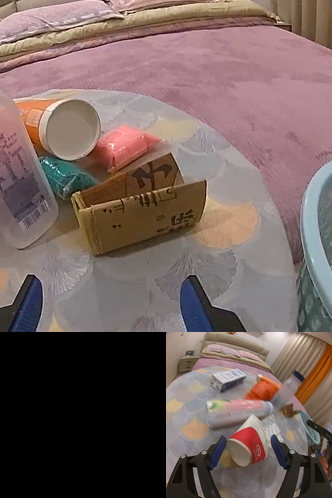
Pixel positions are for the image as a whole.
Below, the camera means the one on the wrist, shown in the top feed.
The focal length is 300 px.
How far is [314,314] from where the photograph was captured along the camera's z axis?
0.21 meters

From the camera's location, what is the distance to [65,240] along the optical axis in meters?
0.22

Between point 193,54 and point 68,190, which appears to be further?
point 193,54

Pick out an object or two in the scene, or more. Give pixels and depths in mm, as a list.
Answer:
- pink packet [127,145]: 273 mm
- cardboard box [139,210]: 180 mm
- teal wad [65,177]: 221 mm
- bed [213,77]: 949 mm

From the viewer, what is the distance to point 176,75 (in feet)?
3.24

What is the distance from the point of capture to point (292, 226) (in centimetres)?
45.5

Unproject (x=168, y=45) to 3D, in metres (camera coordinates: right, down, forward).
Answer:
(0.029, -0.553, 1.327)

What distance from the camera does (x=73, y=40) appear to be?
1.42 m

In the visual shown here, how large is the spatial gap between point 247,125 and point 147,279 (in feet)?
1.88

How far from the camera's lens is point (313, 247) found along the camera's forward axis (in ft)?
0.69

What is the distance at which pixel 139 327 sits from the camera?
163mm

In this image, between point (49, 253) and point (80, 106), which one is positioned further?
point (80, 106)

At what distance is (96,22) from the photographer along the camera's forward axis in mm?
1455

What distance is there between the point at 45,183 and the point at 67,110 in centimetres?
6.5

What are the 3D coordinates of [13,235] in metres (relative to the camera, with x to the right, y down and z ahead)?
(-0.112, 0.050, 0.201)

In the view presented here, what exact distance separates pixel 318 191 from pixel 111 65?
104.8 cm

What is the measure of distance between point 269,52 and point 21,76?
107.9 cm

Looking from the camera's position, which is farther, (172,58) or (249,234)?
(172,58)
